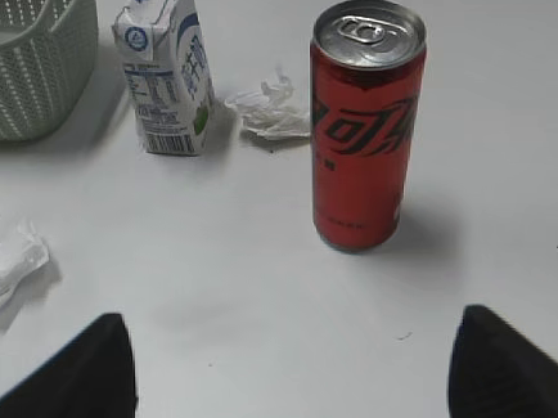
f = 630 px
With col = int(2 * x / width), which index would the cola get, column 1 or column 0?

column 1

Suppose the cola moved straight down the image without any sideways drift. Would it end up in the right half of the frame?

yes

